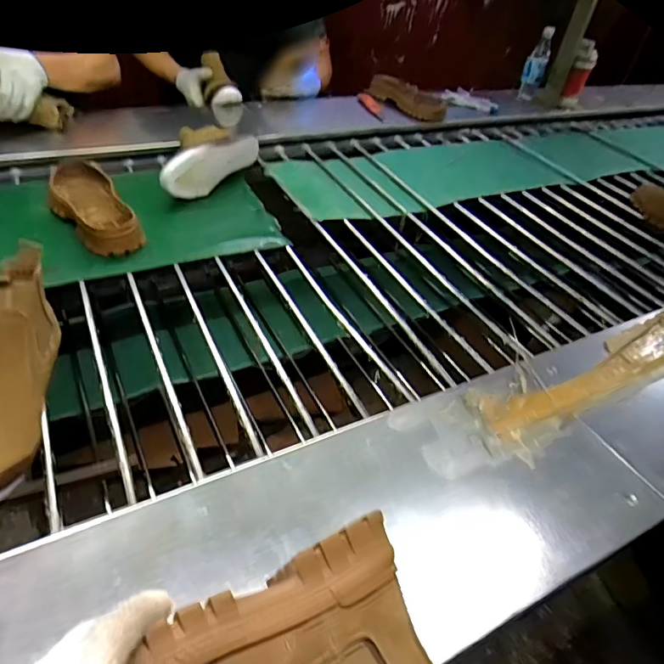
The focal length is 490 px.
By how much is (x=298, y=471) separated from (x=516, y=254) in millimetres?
668

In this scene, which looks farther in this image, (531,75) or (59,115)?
(531,75)

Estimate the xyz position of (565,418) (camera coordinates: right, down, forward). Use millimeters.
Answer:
(286, 106, 605)

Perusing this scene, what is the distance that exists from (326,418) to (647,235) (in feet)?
2.521

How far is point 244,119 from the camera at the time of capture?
1.316 meters

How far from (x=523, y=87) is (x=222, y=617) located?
1.720 metres

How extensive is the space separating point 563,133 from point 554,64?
0.208 metres

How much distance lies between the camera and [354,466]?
52.1cm

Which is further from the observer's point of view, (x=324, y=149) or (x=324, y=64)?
(x=324, y=64)

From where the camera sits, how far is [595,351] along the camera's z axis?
0.724 meters

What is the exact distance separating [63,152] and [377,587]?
107.9 cm

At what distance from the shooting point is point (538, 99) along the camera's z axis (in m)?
1.519

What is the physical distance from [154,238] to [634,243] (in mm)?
963

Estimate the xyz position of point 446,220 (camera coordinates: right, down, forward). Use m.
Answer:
(0.242, -0.237, 1.046)

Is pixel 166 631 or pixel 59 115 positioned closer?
pixel 166 631

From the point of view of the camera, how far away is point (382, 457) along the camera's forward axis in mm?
533

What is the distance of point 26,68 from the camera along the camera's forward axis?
0.988 metres

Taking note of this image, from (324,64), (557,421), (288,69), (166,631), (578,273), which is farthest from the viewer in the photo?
(324,64)

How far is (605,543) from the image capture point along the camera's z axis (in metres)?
0.490

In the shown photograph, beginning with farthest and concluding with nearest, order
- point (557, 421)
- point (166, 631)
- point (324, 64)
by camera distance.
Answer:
point (324, 64) > point (557, 421) > point (166, 631)

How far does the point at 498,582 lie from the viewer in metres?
0.452

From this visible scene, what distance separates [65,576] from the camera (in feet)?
1.363

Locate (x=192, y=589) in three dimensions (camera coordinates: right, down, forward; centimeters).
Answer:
(-11.8, 21.7, 41.6)
